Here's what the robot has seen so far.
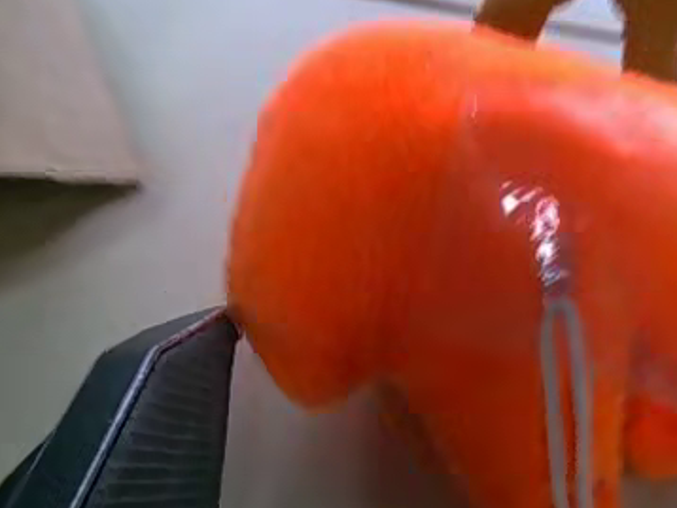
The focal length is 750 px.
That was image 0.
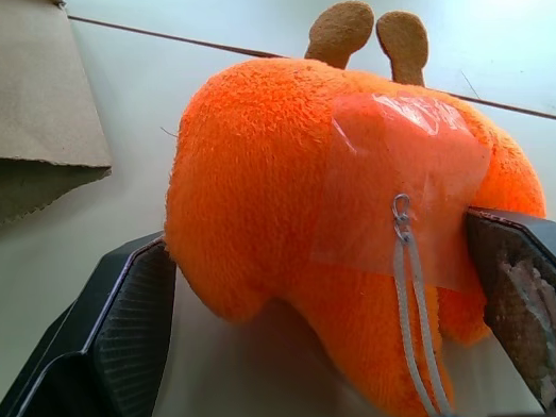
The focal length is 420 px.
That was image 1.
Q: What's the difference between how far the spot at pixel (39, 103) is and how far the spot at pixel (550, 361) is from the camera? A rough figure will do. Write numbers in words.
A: Seven centimetres
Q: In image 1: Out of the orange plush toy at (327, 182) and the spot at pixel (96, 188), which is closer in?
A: The orange plush toy at (327, 182)
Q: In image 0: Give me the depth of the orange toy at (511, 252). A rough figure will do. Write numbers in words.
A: Nine centimetres
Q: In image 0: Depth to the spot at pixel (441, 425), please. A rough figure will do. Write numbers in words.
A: Nine centimetres
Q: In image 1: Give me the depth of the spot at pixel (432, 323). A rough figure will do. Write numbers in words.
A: Eight centimetres
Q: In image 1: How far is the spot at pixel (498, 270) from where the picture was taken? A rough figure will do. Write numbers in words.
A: Eight centimetres
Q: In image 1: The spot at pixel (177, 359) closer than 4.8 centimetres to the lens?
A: No
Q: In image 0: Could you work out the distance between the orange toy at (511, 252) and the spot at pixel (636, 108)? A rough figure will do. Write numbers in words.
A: Three centimetres
